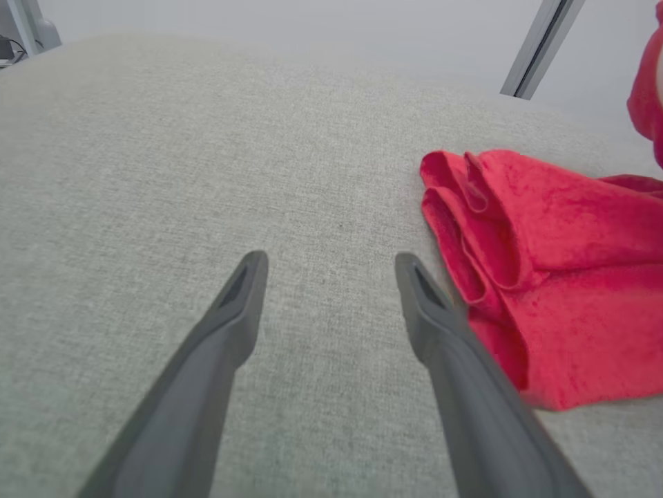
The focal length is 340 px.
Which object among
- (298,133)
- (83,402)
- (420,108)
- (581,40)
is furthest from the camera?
(581,40)

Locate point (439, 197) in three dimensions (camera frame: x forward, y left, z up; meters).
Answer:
(0.182, -0.059, 0.028)

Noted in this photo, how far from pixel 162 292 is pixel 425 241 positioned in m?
0.129

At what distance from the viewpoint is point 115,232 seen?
16.2 cm

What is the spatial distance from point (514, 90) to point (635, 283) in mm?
635

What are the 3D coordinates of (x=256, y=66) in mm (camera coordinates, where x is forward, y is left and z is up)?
(322, 72, 177)

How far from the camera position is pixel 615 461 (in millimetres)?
122

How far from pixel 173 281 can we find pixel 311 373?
72 millimetres

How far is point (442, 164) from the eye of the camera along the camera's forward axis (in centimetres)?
19.6

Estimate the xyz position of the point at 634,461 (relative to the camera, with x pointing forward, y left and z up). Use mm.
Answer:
(123, -117, -82)

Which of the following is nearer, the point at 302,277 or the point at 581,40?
the point at 302,277

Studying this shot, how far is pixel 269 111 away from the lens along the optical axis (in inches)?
10.01

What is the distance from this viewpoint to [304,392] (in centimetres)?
12.6

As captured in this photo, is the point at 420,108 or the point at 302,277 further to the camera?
the point at 420,108

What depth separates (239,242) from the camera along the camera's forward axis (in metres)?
0.165

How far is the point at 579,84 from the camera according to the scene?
24.40 inches

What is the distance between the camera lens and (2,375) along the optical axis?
0.394 feet

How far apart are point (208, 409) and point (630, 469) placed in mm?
156

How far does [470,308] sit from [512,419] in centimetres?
9.7

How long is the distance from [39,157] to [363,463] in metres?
0.233

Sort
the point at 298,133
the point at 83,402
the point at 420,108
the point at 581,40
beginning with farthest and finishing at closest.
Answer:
1. the point at 581,40
2. the point at 420,108
3. the point at 298,133
4. the point at 83,402

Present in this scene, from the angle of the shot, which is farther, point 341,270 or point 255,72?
point 255,72

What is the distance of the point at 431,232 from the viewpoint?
7.30 inches
